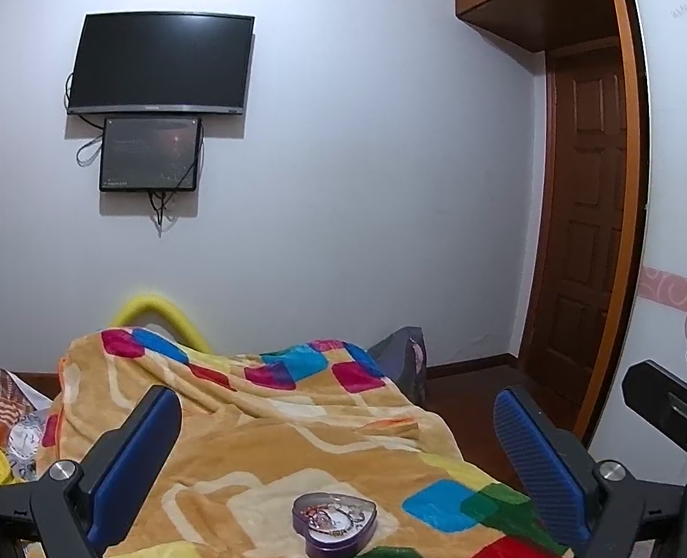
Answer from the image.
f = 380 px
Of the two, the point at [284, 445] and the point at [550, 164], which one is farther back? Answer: point at [550, 164]
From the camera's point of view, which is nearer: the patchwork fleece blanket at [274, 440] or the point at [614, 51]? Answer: patchwork fleece blanket at [274, 440]
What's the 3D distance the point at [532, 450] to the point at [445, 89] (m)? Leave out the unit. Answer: 2.00
